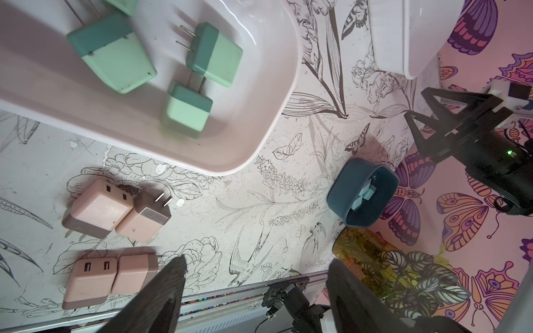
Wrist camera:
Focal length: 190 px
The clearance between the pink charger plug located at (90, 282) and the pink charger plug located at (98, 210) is 4.9 centimeters.
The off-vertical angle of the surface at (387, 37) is 12°.
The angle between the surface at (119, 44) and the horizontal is 3°.
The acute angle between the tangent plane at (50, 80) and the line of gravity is 87°.
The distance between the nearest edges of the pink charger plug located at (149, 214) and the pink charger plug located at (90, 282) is 4.2 centimeters.
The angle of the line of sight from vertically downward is 45°.
